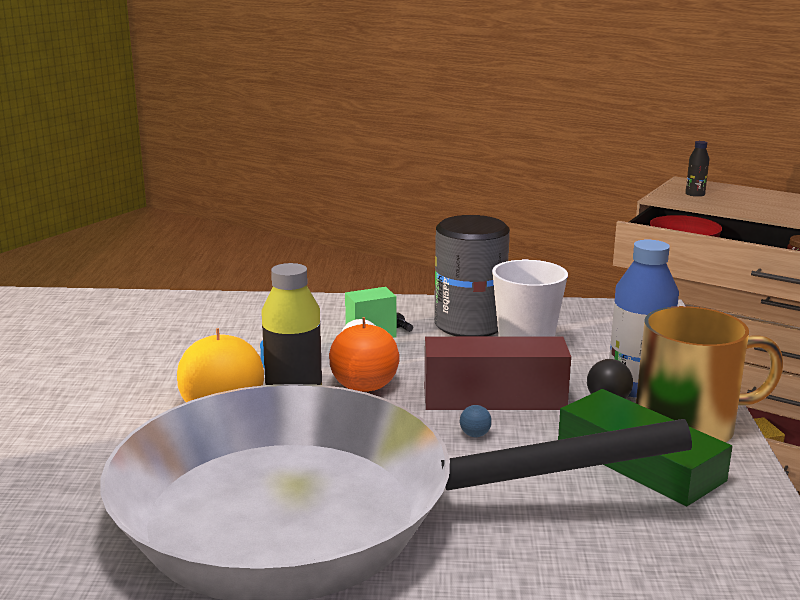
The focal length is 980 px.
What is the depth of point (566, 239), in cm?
342.8
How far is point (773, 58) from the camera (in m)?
2.881
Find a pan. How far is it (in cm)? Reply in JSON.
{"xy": [310, 485], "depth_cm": 73.2}
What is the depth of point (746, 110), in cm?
296.8
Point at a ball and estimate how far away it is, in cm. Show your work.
Location: (610, 378)
Opposite edges: (588, 374), (632, 380)
Size in the image = √((632 - 588)² + (380 - 374)²) = 44 px
Real size ≈ 3.7 cm
Distance from the camera = focal length × real size / size in the image = 980 × 3.7 / 44 = 82.4 cm
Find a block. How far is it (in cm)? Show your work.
Location: (372, 307)
Opposite edges: (345, 312), (395, 312)
Size in the image = 395 - 345 = 50 px
Real size ≈ 5.0 cm
Distance from the camera = focal length × real size / size in the image = 980 × 5.0 / 50 = 98.0 cm
